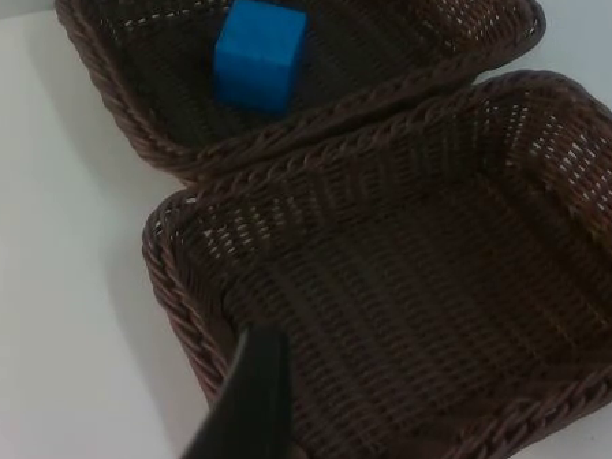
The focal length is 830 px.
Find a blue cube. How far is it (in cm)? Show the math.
Location: (262, 53)
Opposite edges: (246, 108), (267, 3)
Size in the image = √((267 - 246)² + (108 - 3)²) = 107 px
Real size ≈ 7.1 cm
Distance from the camera = focal length × real size / size in the image = 830 × 7.1 / 107 = 55.1 cm
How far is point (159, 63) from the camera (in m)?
0.590
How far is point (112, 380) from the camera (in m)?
0.461
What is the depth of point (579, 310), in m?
0.488
